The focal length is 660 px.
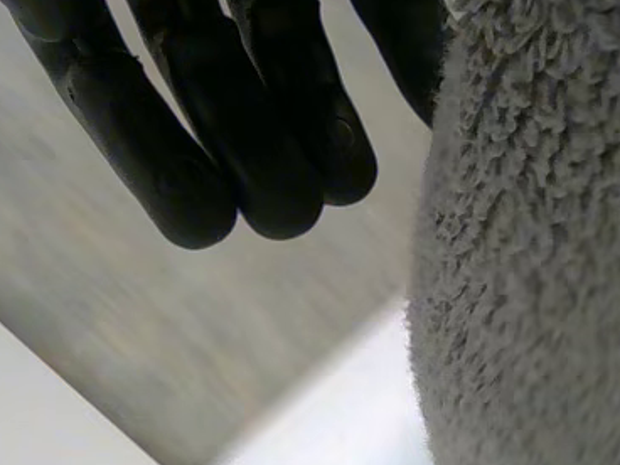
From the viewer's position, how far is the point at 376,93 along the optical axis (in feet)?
1.714

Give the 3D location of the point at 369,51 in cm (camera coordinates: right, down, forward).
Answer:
(4.7, -14.1, 51.7)

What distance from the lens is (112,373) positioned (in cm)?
54.1

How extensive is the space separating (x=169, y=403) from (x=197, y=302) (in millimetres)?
89

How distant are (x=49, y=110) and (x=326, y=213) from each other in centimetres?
22.1

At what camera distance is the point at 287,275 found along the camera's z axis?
1.774 ft

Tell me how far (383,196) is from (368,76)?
9.5 centimetres

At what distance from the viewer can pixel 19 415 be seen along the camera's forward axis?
0.473 m

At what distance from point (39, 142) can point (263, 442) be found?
0.963 ft

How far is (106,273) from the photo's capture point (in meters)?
0.528

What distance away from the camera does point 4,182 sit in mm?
511

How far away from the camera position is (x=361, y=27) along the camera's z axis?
1.684ft

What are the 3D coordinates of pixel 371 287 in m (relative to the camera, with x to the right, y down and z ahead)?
(0.052, 0.046, 0.548)

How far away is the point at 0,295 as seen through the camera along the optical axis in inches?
20.68

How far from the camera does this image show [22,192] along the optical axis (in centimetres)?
51.4

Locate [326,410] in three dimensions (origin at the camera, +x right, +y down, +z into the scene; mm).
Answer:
(13, 137, 508)

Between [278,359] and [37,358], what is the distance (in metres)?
0.189
